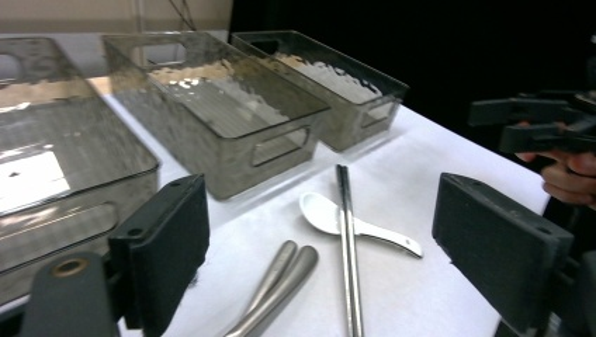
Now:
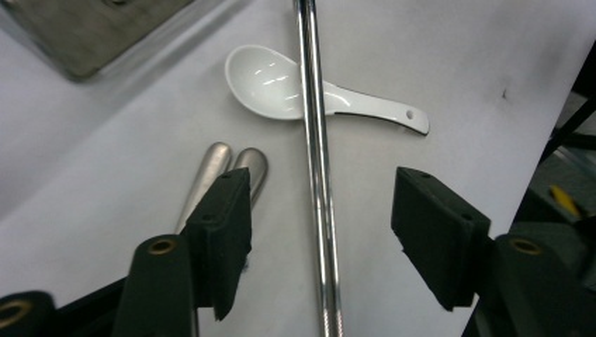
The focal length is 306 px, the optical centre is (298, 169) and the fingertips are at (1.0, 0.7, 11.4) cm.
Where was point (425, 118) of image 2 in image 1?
[419, 246]
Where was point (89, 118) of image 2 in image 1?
[221, 218]
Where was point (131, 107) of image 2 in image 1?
[243, 216]
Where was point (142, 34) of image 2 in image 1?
[254, 183]
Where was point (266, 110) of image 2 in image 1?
[320, 225]
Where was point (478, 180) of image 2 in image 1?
[463, 293]
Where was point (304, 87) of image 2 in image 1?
[342, 218]
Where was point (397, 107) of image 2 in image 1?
[399, 236]
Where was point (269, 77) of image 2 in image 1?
[322, 211]
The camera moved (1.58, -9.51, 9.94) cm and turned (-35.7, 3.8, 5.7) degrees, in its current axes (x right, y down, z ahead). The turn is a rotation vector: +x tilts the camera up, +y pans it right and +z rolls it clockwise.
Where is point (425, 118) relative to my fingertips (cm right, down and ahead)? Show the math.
Match in image 1: (419, 246)
Lens distortion: small
Corrected for the turn = (419, 246) rotated by (35.7, -3.8, -5.7) degrees = (399, 36)
Parallax in y = 36 - 118 = -82 px
Pixels from centre = 36 - 169 = -133 px
Depth = (focal length × move down - pixels from centre × move ahead) / parallax = (306 × (-9.51) - (-133) × 9.94) / (-82) = (-2910.06 - (-1322.02)) / (-82) = -1588.04 / (-82) = 19.4 cm
Right of the camera = (x - centre x) × depth / focal length = (425 - 298) × 19.4 / 306 = 8.1 cm
Down from the camera = (y - centre y) × depth / focal length = (118 - 169) × 19.4 / 306 = -3.2 cm
From the fingertips = (right, down, depth) - fingertips = (8.1, -3.2, 19.4) - (1.0, 0.7, 11.4) = (7.1, -3.9, 8.0) cm
Is that point where the fingertips would close? no
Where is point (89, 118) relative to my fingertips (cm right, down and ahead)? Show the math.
Match in image 1: (221, 218)
Lens distortion: small
Corrected for the turn = (221, 218) rotated by (35.7, -3.8, -5.7) degrees = (185, 25)
Parallax in x = 185 - 89 = 96 px
Pixels from centre = 185 - 298 = -113 px
Depth = (focal length × move right - pixels from centre × move ahead) / parallax = (306 × 1.58 - (-113) × 9.94) / 96 = (483.48 - (-1123.22)) / 96 = 1606.7 / 96 = 16.7 cm
Right of the camera = (x - centre x) × depth / focal length = (89 - 298) × 16.7 / 306 = -11.4 cm
Down from the camera = (y - centre y) × depth / focal length = (118 - 169) × 16.7 / 306 = -2.8 cm
From the fingertips = (right, down, depth) - fingertips = (-11.4, -2.8, 16.7) - (1.0, 0.7, 11.4) = (-12.4, -3.5, 5.3) cm
Is that point where the fingertips would close? no
